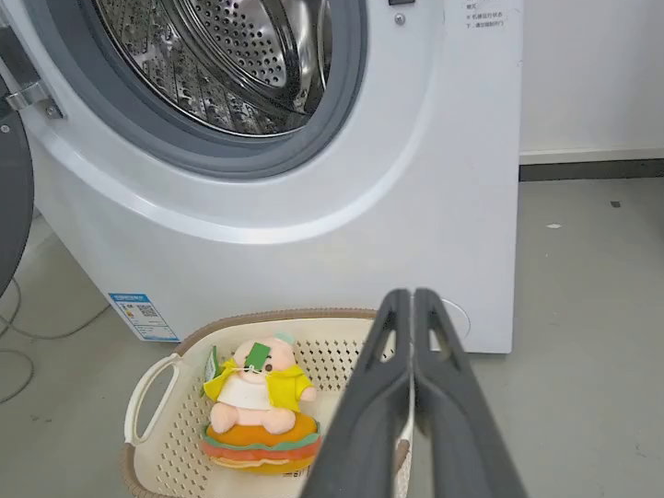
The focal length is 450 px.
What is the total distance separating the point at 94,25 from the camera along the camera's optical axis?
1.791ft

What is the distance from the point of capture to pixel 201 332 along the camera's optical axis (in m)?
0.59

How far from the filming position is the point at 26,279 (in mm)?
1141

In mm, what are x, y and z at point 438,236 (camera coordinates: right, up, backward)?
(120, 15, -496)

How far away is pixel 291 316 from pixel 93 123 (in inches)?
12.27

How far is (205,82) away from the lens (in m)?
0.84

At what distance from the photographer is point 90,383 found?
802 mm

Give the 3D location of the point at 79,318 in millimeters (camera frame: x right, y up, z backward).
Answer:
(-497, -142, -964)

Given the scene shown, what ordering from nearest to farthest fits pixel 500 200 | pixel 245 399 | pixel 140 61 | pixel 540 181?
pixel 500 200
pixel 245 399
pixel 140 61
pixel 540 181

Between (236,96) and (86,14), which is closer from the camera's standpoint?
(86,14)

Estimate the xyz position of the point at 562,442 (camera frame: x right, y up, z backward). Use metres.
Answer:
(0.281, -0.238, -0.501)

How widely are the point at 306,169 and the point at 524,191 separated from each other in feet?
2.03

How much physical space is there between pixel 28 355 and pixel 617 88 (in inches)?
47.82

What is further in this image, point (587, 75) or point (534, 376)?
point (587, 75)

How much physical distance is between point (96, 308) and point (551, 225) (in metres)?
0.92

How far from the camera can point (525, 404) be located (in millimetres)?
554

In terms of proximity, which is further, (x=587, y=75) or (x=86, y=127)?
(x=587, y=75)

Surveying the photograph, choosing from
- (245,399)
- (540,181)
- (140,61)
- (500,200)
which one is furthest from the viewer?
(540,181)

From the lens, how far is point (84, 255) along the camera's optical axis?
0.69 metres

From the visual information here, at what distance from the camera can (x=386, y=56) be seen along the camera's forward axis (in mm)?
414

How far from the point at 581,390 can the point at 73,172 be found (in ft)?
2.28

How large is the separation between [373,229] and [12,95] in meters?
0.40

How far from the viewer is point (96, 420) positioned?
73.4cm
